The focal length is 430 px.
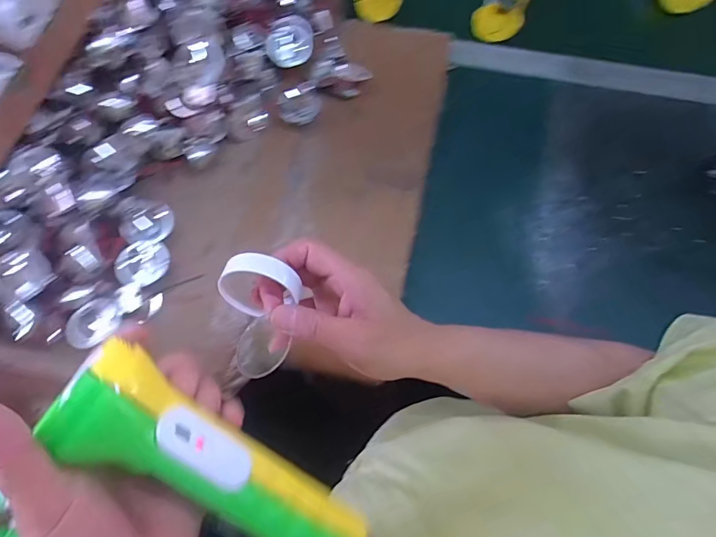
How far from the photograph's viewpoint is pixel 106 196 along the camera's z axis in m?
0.39

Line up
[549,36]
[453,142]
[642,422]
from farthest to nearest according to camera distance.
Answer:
[549,36] → [453,142] → [642,422]

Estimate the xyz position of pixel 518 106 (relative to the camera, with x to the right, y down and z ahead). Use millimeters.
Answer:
(186, -196, 535)

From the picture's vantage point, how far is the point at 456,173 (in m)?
0.66

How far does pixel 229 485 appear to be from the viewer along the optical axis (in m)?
0.19

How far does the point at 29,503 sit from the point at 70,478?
1.5 centimetres

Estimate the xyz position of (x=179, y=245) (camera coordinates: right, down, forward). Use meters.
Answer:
(-0.194, -0.026, 0.439)

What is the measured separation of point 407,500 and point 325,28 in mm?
539

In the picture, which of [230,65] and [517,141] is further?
[517,141]

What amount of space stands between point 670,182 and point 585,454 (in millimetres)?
432

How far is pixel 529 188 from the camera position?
54.3cm

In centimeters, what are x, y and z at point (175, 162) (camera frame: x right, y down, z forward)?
(-21.6, -12.4, 47.5)

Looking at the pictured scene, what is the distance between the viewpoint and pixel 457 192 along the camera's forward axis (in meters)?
0.67

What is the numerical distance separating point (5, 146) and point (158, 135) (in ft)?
0.48

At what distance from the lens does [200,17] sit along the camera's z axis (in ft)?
1.30

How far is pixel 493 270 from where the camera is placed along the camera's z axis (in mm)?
680

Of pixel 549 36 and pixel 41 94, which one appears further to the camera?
pixel 549 36

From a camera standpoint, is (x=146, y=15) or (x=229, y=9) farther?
(x=229, y=9)

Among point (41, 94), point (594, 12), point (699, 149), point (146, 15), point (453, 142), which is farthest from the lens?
point (594, 12)

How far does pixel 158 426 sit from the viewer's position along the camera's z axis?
0.17 meters

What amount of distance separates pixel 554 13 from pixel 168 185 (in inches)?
29.49

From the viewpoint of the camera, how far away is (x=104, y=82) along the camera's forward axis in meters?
0.40

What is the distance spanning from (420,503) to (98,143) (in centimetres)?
42.4
